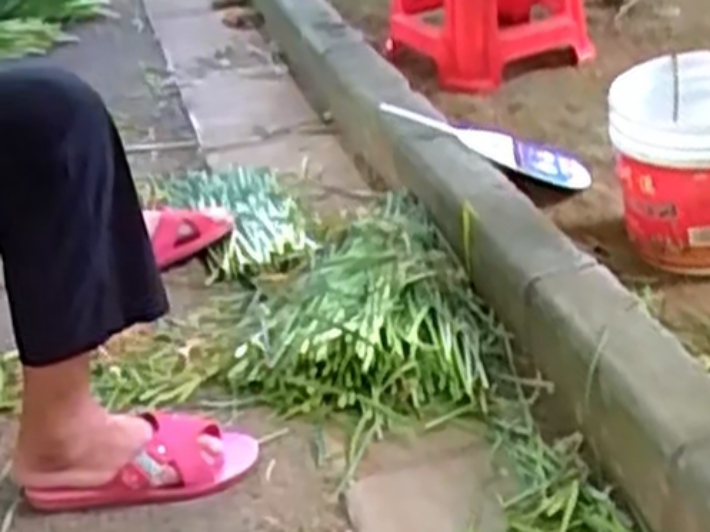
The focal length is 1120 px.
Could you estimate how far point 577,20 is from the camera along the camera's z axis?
1980 mm

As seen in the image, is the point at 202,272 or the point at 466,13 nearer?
the point at 202,272

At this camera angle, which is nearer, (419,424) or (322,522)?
(322,522)

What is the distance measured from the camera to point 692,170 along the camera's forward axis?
1247mm

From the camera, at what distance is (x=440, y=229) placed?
147.1cm

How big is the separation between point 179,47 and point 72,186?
1.91m

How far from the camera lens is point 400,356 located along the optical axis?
125.4 centimetres

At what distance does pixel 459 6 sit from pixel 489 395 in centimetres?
101.1

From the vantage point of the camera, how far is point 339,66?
189.6cm

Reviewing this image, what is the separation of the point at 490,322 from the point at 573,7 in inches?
34.35

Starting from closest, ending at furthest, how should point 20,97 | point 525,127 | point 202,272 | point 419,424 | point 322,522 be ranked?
1. point 20,97
2. point 322,522
3. point 419,424
4. point 202,272
5. point 525,127

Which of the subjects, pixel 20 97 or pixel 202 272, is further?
pixel 202 272

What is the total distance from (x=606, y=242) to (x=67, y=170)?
73.2 cm

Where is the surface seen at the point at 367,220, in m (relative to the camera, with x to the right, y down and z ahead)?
(0.017, -0.059, 1.474)

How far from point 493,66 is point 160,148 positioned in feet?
1.93

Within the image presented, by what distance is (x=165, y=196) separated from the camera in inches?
69.68

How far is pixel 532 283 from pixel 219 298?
45.9cm

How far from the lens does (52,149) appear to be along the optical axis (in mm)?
891

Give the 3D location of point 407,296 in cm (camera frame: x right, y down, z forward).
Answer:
(6.3, 3.6, 132.5)

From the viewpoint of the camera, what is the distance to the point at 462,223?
141.6 centimetres

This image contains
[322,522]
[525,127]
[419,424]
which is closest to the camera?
[322,522]

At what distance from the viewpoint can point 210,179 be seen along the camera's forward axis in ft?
5.87

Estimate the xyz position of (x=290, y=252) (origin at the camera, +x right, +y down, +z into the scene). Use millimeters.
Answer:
(-87, -18, 1531)
